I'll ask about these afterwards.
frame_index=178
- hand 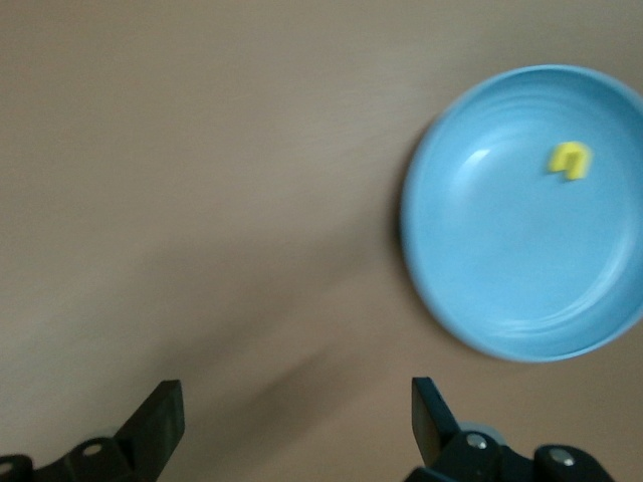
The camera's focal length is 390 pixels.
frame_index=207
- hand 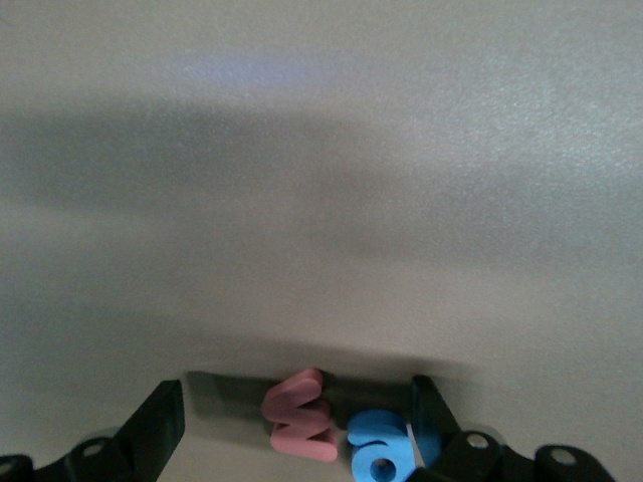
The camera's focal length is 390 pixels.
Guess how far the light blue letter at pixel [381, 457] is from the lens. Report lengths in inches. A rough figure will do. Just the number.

6

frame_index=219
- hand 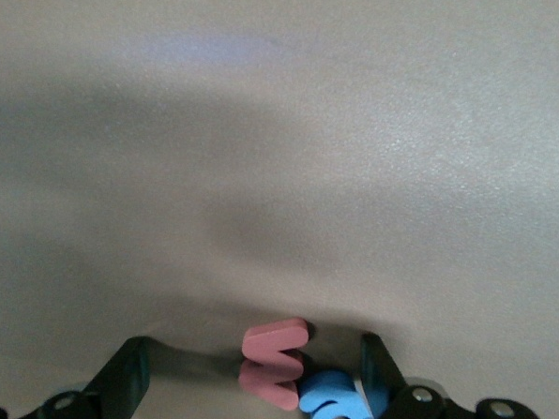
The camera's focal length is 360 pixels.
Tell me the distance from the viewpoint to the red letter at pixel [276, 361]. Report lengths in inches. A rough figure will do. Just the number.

5

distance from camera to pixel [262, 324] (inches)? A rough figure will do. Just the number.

6

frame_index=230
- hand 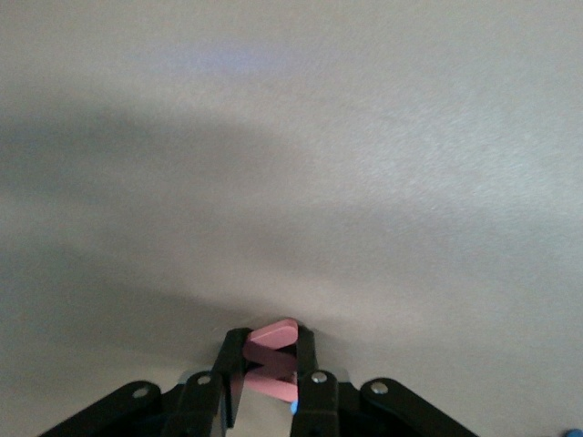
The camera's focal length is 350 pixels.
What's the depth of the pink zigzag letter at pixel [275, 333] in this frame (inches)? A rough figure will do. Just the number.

6

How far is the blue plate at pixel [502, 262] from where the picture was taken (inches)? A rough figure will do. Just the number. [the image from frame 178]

11

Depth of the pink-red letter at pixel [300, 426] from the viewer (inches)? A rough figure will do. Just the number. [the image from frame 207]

6

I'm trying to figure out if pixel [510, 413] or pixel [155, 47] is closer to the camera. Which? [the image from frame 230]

pixel [155, 47]

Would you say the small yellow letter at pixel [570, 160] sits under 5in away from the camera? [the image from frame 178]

nope

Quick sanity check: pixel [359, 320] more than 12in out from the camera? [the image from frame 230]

nope

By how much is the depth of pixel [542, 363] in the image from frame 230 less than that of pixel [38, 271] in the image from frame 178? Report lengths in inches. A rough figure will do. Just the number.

3

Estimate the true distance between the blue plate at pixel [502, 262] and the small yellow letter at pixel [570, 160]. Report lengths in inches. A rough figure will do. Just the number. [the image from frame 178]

3

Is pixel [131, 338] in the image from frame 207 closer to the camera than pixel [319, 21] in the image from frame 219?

nope

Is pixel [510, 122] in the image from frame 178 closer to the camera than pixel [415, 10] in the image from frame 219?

nope

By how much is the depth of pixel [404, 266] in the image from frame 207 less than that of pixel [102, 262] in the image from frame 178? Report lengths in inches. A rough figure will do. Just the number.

5

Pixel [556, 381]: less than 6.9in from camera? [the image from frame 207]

yep

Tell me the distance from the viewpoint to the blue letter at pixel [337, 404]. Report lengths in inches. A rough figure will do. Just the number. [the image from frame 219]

5

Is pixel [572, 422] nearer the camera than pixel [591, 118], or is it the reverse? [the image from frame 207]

pixel [591, 118]

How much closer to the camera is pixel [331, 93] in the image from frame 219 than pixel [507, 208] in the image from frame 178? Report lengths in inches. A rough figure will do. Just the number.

6

